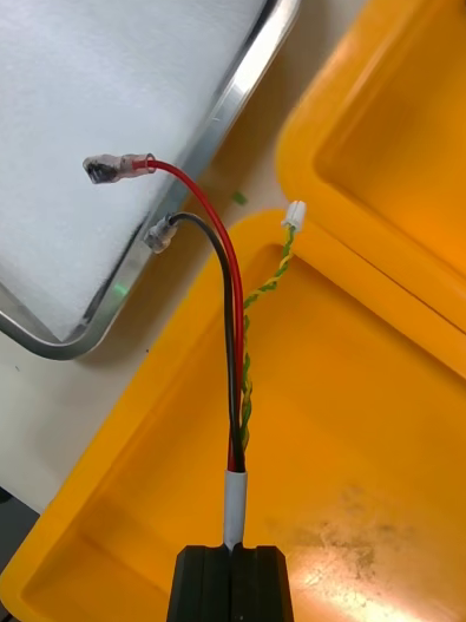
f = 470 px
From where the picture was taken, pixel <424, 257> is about 188 mm away.
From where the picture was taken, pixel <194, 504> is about 316 mm away.
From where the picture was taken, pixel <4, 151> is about 278 mm away.
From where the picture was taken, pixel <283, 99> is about 247 mm away.
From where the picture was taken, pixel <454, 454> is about 271 mm away.
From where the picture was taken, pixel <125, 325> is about 296 mm away.
